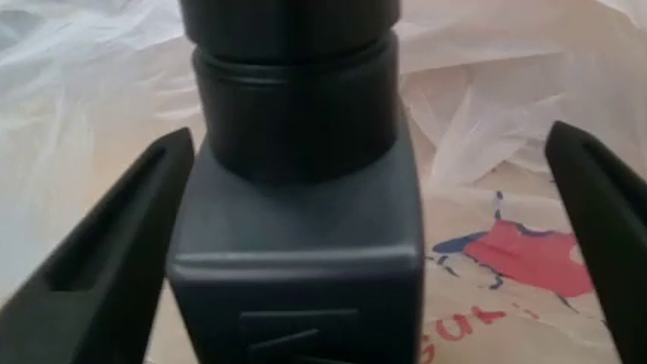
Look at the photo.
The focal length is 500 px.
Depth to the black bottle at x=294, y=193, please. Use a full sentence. As far as I can tell, the black bottle at x=294, y=193 is 7.7 cm from the camera.
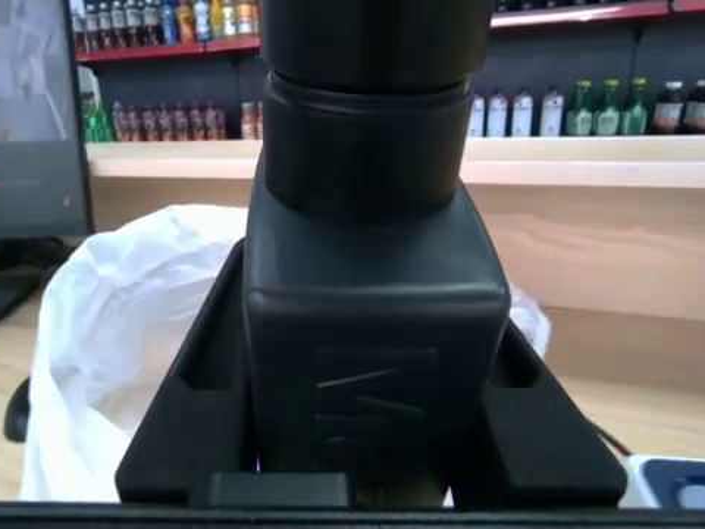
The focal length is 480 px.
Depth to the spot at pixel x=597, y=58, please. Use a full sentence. As far as I can tell, the spot at pixel x=597, y=58 is 180.8 cm from the camera.
